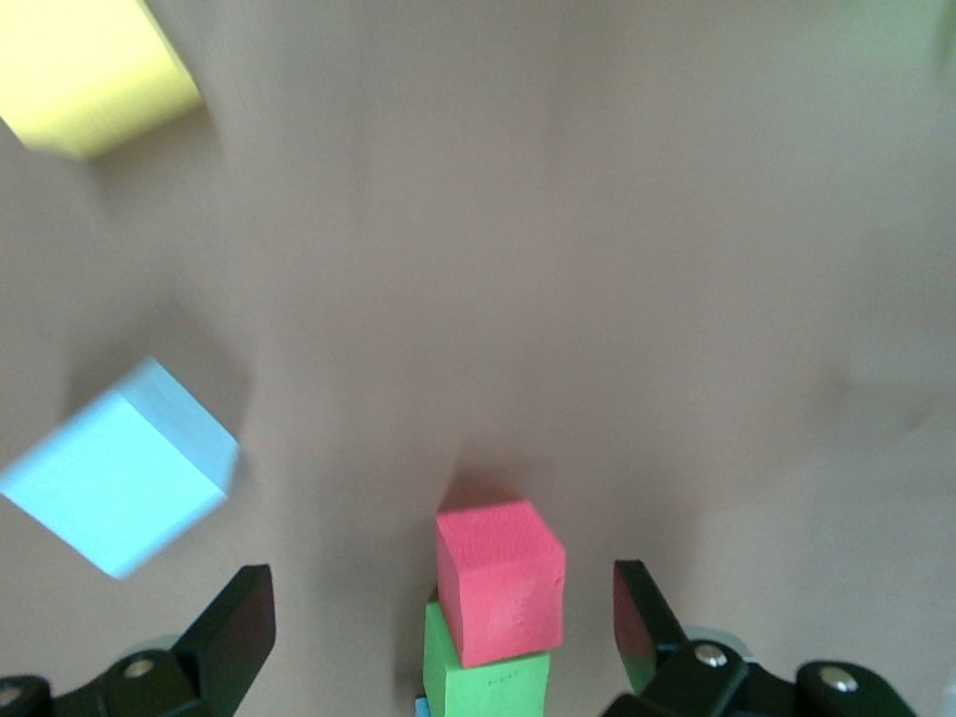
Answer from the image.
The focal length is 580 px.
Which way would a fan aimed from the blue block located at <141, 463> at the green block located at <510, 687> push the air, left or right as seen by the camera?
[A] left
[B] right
B

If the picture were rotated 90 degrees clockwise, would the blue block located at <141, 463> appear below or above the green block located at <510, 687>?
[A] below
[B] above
B

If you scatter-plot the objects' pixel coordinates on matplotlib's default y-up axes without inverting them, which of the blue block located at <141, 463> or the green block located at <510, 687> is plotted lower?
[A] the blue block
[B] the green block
A

